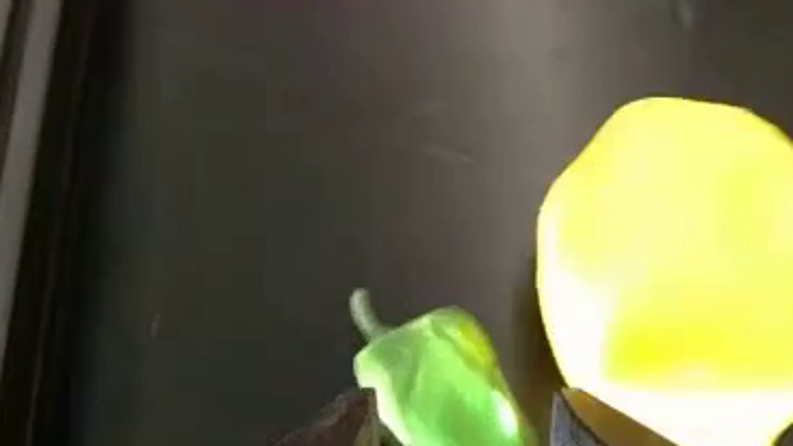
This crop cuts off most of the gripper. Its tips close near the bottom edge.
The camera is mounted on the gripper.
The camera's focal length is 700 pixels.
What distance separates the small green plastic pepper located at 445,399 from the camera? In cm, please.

about 12.8 cm

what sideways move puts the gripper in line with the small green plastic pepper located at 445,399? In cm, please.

0.4 cm to the left

